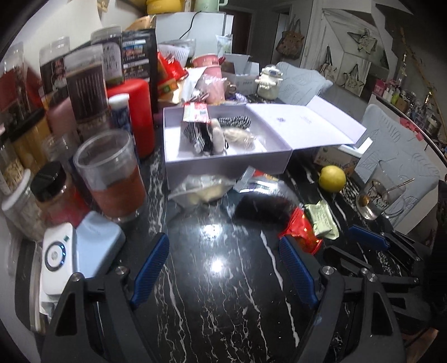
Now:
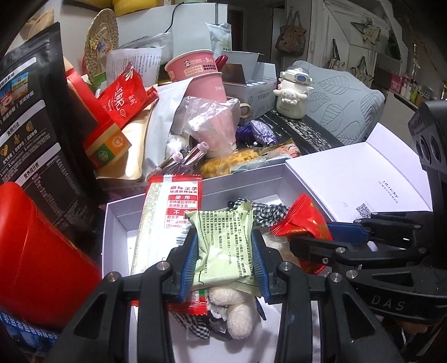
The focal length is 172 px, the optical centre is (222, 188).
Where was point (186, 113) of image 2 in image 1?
[202, 80]
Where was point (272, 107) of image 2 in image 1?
[255, 91]
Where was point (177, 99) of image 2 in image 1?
[198, 75]
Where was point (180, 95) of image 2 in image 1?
[200, 74]
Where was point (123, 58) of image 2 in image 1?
[167, 50]
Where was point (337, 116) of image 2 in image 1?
[300, 99]
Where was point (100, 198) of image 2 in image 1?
[155, 110]
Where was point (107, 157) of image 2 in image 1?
[168, 90]
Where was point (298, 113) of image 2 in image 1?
[271, 95]
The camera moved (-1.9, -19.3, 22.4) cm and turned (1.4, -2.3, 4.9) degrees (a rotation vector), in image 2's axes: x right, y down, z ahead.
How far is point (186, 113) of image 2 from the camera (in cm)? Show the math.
In image 1: (202, 80)
Lens distortion: too large to triangulate
Depth by eye: about 18.6 cm
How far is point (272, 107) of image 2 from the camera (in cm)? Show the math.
In image 1: (255, 91)
Lens distortion: too large to triangulate
Depth by eye: about 49.7 cm
